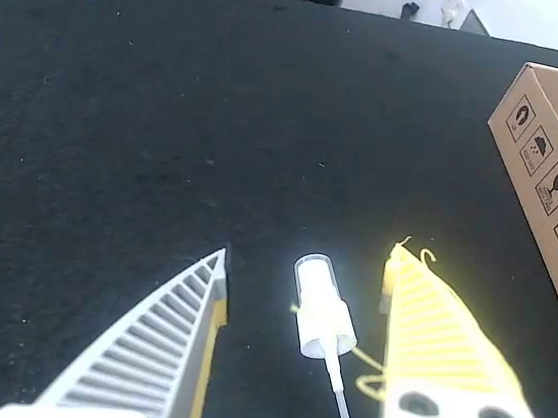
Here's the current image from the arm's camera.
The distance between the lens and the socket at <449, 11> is 1516 mm.
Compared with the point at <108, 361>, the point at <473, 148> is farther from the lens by 236 mm.
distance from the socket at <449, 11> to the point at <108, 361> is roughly 1693 mm
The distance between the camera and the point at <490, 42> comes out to 439 mm.
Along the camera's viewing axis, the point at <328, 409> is 190 mm out.
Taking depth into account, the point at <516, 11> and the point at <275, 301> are 1252 mm apart.
